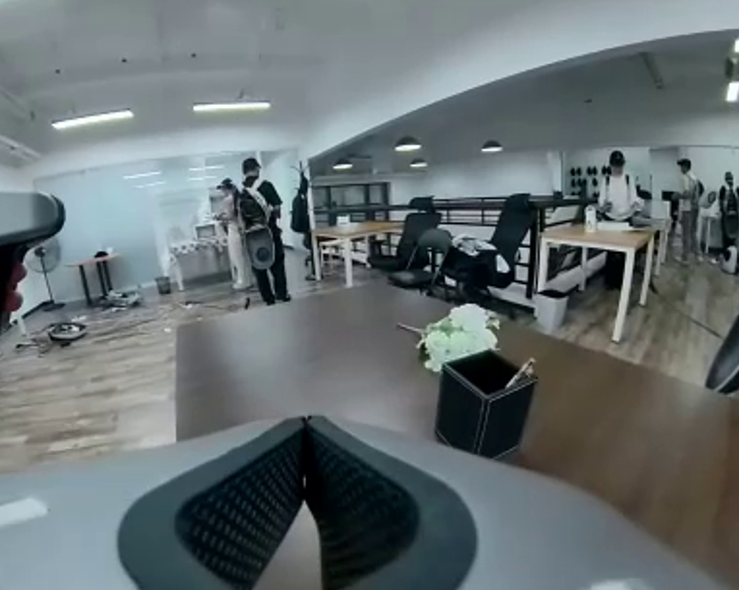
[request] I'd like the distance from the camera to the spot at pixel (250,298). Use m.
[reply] 3.522 m
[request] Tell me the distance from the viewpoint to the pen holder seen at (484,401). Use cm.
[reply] 30.8 cm
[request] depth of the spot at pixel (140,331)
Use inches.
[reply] 95.5 in
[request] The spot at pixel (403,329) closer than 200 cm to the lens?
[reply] yep
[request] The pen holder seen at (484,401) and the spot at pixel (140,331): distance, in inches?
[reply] 127.9 in
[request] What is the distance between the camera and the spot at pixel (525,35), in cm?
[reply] 182.3 cm
